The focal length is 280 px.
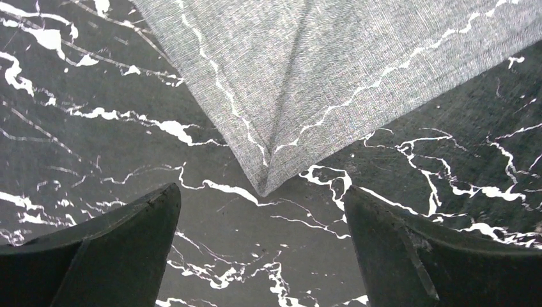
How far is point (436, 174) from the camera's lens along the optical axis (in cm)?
21.7

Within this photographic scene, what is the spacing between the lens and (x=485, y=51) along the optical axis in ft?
0.572

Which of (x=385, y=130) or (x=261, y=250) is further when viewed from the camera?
(x=261, y=250)

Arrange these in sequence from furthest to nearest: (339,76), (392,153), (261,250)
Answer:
(261,250)
(392,153)
(339,76)

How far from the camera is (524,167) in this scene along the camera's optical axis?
212 millimetres

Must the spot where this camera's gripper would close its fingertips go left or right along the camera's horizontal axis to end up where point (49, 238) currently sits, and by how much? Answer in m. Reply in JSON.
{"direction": "left", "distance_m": 0.059}

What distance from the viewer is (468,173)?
215 mm

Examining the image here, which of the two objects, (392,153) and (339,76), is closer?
(339,76)

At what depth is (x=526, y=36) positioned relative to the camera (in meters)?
0.171

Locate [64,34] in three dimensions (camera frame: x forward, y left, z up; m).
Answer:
(0.195, 0.144, 0.087)

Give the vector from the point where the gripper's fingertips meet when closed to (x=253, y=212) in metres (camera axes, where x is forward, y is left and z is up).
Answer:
(0.085, 0.008, -0.030)

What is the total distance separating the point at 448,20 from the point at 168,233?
0.687 feet

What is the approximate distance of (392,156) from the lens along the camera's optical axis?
21.4 centimetres

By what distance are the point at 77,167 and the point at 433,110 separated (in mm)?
284

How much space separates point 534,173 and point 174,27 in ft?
0.956

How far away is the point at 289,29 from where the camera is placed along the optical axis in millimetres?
188

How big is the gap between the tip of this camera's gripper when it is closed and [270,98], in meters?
0.082

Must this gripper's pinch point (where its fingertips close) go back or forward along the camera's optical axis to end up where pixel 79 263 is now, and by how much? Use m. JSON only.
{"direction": "back", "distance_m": 0.080}

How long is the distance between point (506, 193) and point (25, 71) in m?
0.385

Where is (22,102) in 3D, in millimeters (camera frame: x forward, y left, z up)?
(212, 190, 42)

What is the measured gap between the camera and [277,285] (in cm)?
25.8

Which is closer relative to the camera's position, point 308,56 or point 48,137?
point 308,56

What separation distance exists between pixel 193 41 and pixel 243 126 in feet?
0.226

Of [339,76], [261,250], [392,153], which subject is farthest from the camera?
[261,250]

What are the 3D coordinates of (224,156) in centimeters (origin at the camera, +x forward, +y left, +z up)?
(22.0, 3.3, 0.0)

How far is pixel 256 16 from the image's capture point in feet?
0.608

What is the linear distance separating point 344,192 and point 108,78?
202mm
